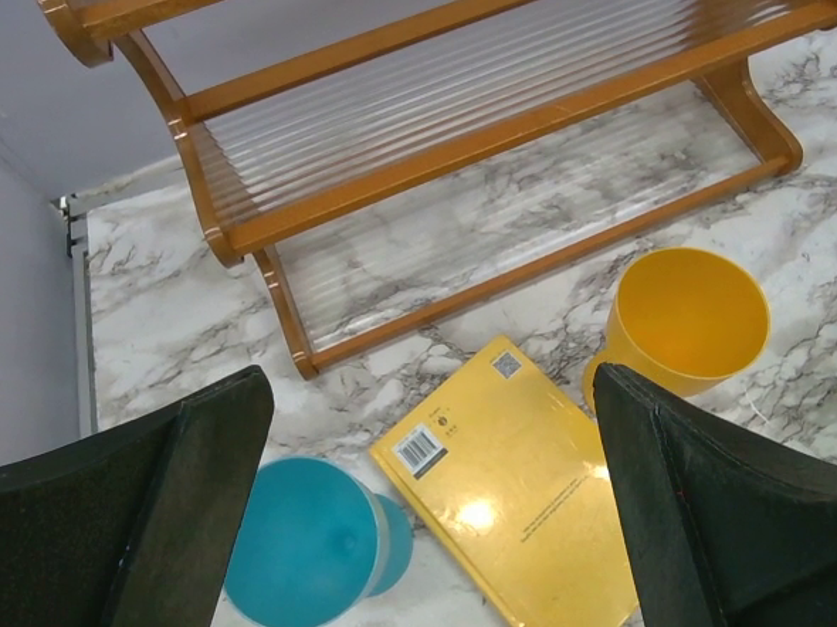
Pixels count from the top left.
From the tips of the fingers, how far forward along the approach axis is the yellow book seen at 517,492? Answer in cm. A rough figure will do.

8cm more.

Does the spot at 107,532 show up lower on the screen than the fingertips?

Yes.

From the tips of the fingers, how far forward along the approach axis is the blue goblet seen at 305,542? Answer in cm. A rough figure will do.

3cm more.

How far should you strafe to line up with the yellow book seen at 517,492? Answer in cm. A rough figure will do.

Best guess: 5cm right.

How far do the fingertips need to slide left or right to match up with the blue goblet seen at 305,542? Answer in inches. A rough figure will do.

About 4in left.

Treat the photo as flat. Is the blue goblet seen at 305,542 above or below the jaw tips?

In the photo, the blue goblet seen at 305,542 is below the jaw tips.

